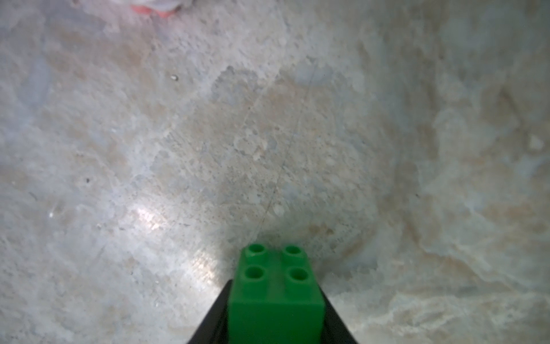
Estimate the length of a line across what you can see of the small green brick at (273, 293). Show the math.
Actual size ~ 3.0 cm
Edges: (230, 293), (320, 293)
Size in pixels = 320 - 230 = 90 px
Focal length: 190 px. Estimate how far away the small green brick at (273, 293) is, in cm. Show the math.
Depth = focal length * actual size / size in pixels = 190 * 3.0 / 90 = 6.3 cm
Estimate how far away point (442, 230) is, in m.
0.10
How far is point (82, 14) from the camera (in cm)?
7.5
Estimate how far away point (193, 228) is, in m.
0.09
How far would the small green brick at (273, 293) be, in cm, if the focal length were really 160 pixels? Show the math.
Depth = focal length * actual size / size in pixels = 160 * 3.0 / 90 = 5.3 cm
